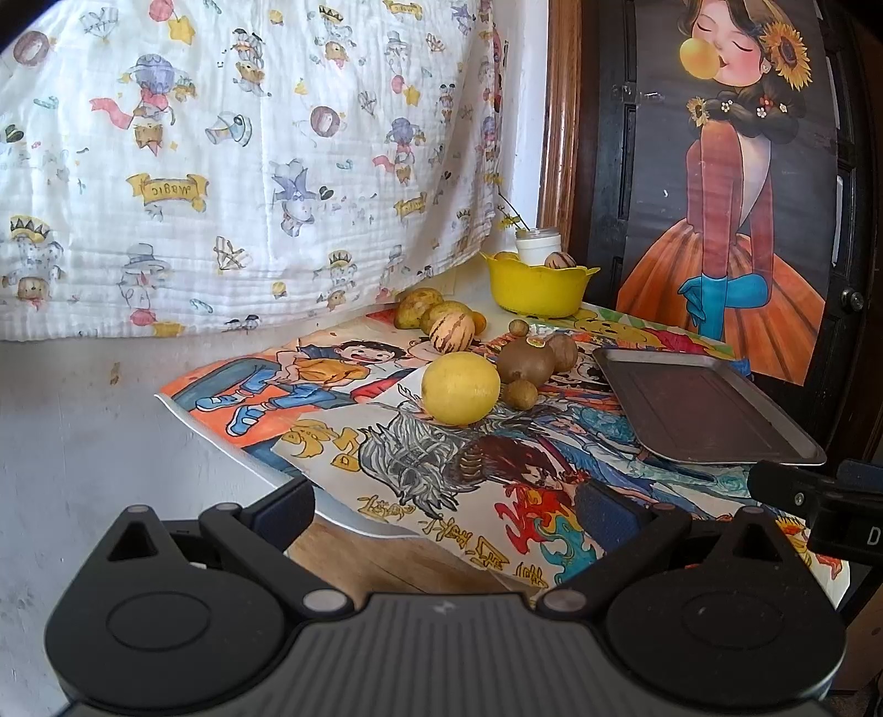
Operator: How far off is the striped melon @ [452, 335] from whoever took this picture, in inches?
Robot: Roughly 18.1 inches.
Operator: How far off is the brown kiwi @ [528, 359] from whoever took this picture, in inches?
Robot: Roughly 14.8 inches.
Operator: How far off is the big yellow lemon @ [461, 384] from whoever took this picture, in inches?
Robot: Roughly 11.7 inches.
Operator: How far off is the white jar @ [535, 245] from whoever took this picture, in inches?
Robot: Roughly 26.2 inches.
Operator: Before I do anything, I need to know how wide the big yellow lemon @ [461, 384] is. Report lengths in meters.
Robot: Roughly 0.059 meters.
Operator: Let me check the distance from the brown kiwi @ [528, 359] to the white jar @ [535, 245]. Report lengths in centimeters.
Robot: Roughly 36.9 centimeters.
